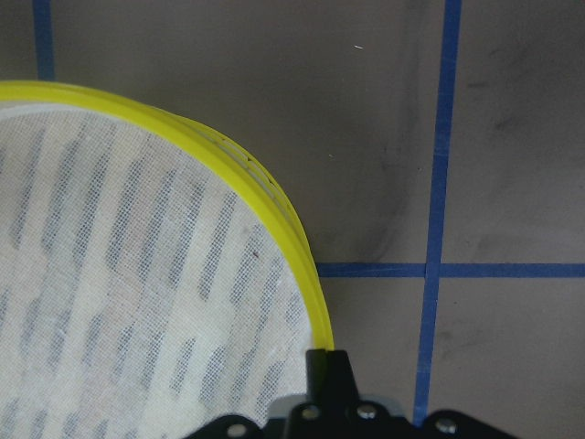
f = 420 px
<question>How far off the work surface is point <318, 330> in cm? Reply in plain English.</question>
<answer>It's 12.1 cm up.</answer>
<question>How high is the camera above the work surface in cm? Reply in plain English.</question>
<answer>It's 26.5 cm up.</answer>
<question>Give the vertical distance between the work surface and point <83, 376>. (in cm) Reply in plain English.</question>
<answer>Its height is 8.6 cm.</answer>
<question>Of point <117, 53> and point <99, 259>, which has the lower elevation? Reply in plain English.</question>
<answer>It's point <117, 53>.</answer>
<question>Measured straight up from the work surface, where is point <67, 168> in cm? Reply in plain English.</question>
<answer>It's 8.3 cm up.</answer>
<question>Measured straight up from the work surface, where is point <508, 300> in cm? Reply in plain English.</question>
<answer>Its height is 0.0 cm.</answer>
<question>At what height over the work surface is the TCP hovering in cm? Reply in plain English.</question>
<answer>I'd estimate 11.9 cm.</answer>
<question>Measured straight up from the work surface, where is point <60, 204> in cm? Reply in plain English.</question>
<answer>It's 8.2 cm up.</answer>
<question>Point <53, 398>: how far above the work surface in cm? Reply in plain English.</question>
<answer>Its height is 8.8 cm.</answer>
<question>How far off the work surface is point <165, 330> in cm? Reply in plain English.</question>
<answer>It's 8.4 cm up.</answer>
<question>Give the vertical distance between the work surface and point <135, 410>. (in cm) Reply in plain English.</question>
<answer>Its height is 8.9 cm.</answer>
